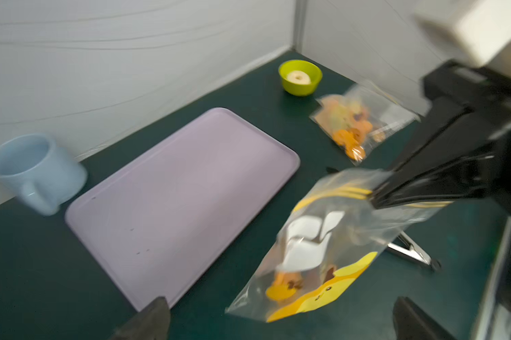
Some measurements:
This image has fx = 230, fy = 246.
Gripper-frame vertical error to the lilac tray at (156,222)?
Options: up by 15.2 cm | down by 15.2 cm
down by 15.2 cm
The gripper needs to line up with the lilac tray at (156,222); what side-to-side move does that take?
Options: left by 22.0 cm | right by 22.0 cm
left by 22.0 cm
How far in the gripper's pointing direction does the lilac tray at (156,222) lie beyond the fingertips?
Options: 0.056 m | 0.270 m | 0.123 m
0.270 m
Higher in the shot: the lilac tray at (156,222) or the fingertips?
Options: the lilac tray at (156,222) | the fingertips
the lilac tray at (156,222)
